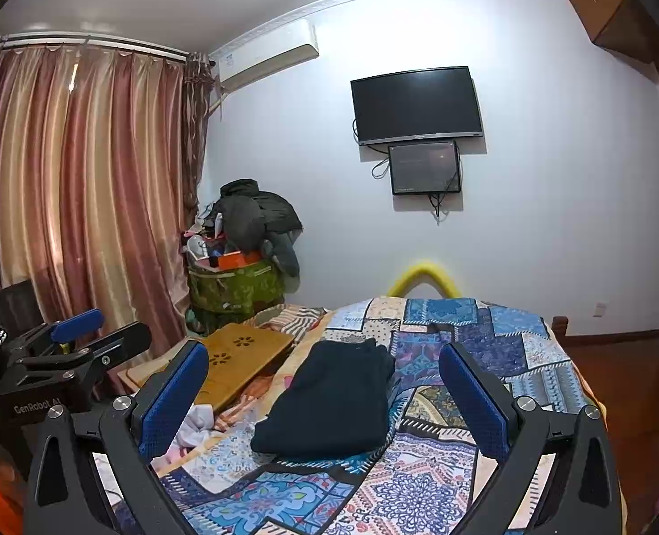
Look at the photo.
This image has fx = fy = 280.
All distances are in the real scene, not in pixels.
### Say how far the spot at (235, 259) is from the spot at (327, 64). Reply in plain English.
About 1.44 m.

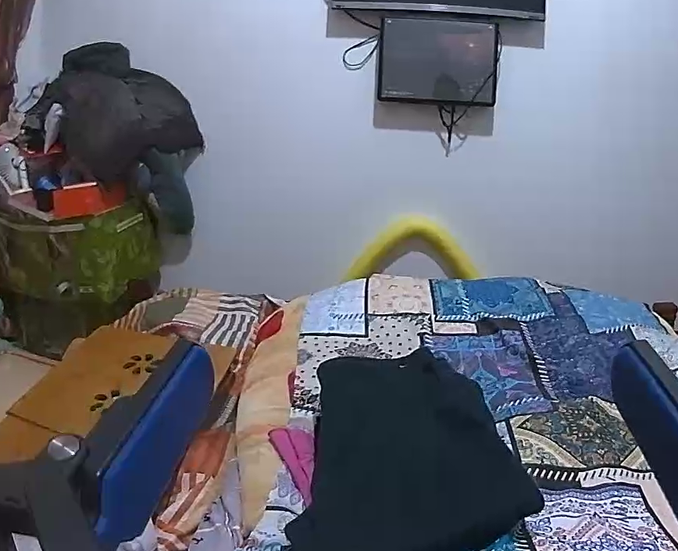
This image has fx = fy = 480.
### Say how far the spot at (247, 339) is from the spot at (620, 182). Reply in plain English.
About 1.44 m.

